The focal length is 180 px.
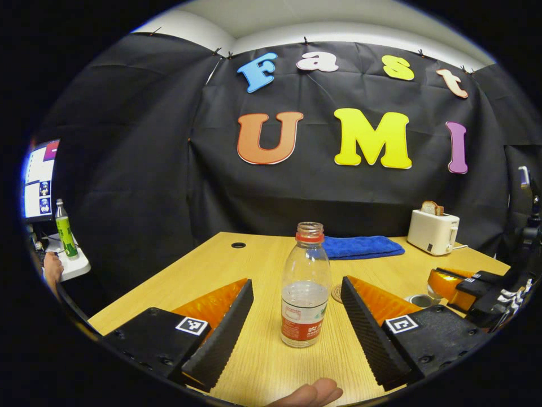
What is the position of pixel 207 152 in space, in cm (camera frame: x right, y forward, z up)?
(-29.4, 74.6, 25.8)

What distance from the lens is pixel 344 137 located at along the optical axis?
61.2 centimetres

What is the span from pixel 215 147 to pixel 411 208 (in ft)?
2.94

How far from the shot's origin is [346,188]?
623 mm

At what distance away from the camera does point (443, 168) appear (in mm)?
488

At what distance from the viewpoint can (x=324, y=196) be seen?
0.65m

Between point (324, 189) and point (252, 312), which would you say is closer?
point (252, 312)

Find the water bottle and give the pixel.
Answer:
[305,286]

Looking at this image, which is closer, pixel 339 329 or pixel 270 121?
pixel 339 329

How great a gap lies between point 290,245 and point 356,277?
0.925 ft

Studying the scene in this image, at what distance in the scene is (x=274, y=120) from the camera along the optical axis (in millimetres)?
695

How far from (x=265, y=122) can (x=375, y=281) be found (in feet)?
2.51

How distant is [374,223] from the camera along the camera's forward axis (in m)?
0.62

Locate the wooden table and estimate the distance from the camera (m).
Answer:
(210,266), 0.429 m

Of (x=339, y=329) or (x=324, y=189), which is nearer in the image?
(x=339, y=329)

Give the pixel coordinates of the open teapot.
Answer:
(418, 307)

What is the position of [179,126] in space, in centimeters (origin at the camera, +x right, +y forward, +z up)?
(-43.3, 67.6, 39.0)

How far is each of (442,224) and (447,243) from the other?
0.09 meters

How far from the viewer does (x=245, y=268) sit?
1.411 ft

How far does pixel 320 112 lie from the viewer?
63.9 centimetres
